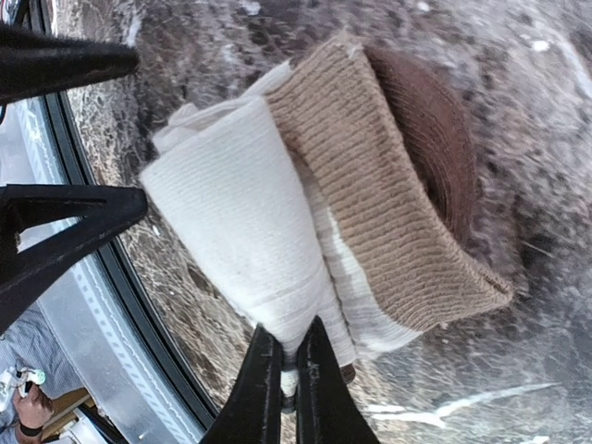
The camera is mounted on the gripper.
Query: How far into the scene is the half-rolled cream sock at (240, 222), counting from the camera (centimeters)?
Result: 6.7
Query: How much is the distance from the half-rolled cream sock at (240, 222) to the point at (232, 193) (centimeters)?
Result: 0.6
Query: What's the distance from my viewpoint to the point at (305, 30) (centimeters)?
Result: 7.5
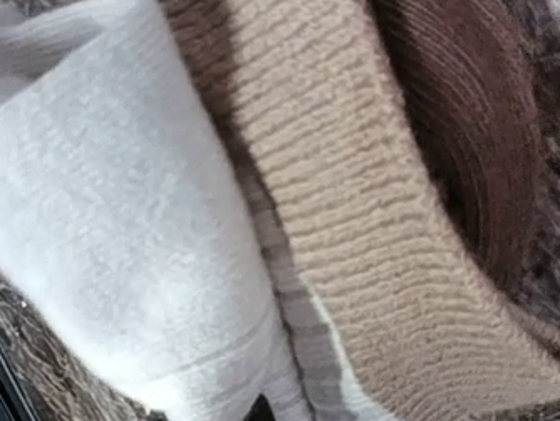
Query: How far into the scene is the sock at (190, 240), counting from the camera (centimeters)?
Result: 6.3
Query: How much is the distance from the sock at (190, 240) to the point at (93, 47) (centimeters)?
Result: 2.3
Query: What's the distance from my viewpoint to the point at (89, 118) (centimeters)?
Result: 5.7
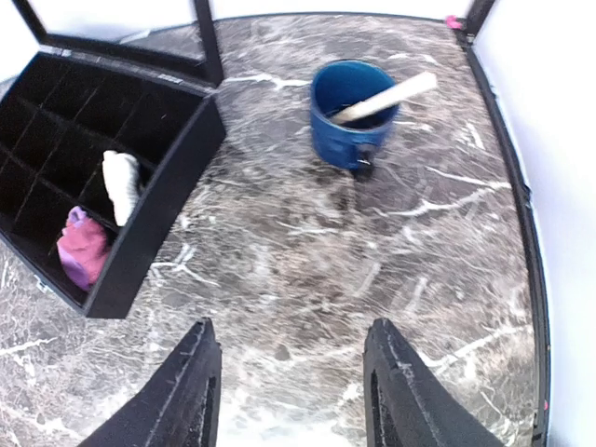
Query: How far into the scene is the blue mug at (333, 140), counting from the camera (centimeters)?
Result: 28.6
Query: How much is the distance from the point at (469, 135) to the blue mug at (333, 140) (centimeters)?
Result: 20.4
Query: What's the distance from my viewpoint to the magenta-pink sock at (82, 247) (centimeters)?
Result: 27.5
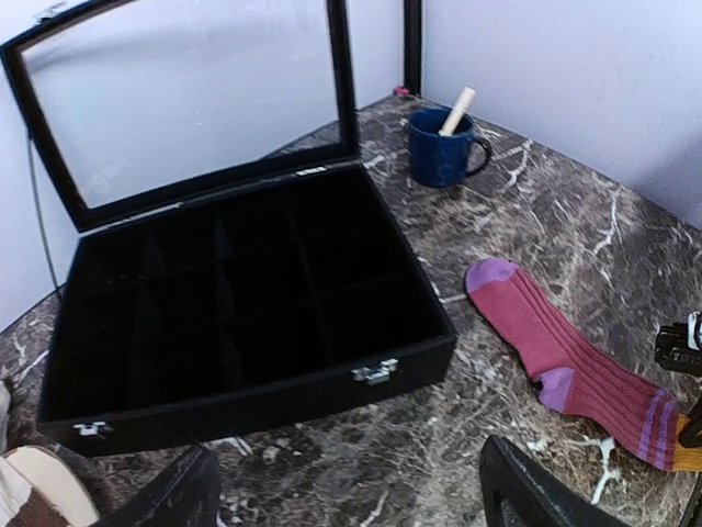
Query: How far into the scene is the cream sock at (55, 475), counting from the camera (centimeters)?
Result: 23.9
Query: How much is the distance from the point at (586, 184) to the cream sock at (55, 475) (centimeters)?
Result: 75.3
Query: What's the distance from my viewpoint to the point at (363, 119) (centimeters)?
Result: 65.4
